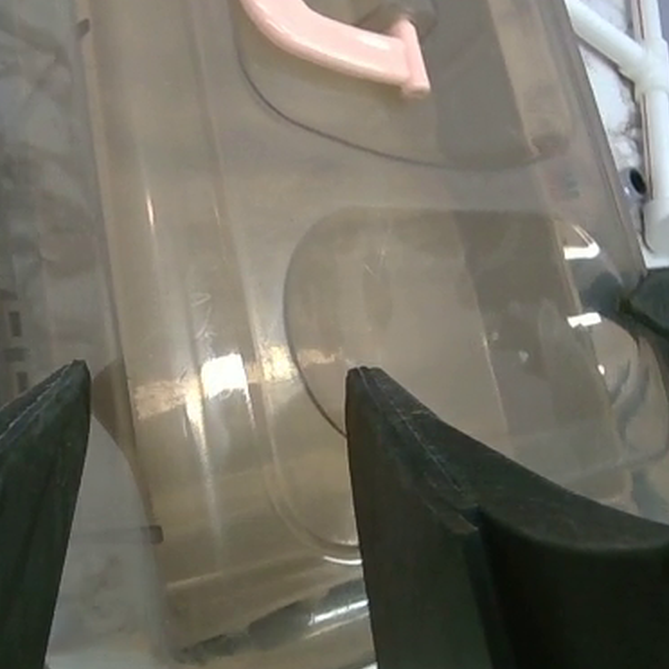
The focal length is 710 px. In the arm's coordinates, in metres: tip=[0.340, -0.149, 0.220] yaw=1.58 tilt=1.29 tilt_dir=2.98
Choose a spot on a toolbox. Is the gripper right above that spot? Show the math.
Toolbox: at (265, 220)
Going straight down, the gripper lands at: (222, 387)
Error right in the image ≈ 0.005 m
Error up in the image ≈ 0.036 m
Image right, in the arm's axes = (cos(yaw), sin(yaw)) = (cos(1.58), sin(1.58)) = (-0.009, 1.000)
Image up, in the arm's axes = (-sin(yaw), cos(yaw)) = (-1.000, -0.009)
Move = error right × image right + error up × image up = 0.005 × (-0.009, 1.000) + 0.036 × (-1.000, -0.009) = (-0.036, 0.005) m
New position = tip + move = (0.340, -0.149) + (-0.036, 0.005) = (0.304, -0.144) m
Length of the move = √((-0.036)² + 0.005²) = 0.036 m
Lined up (within 0.02 m)? 0.036 ≥ 0.02, so no
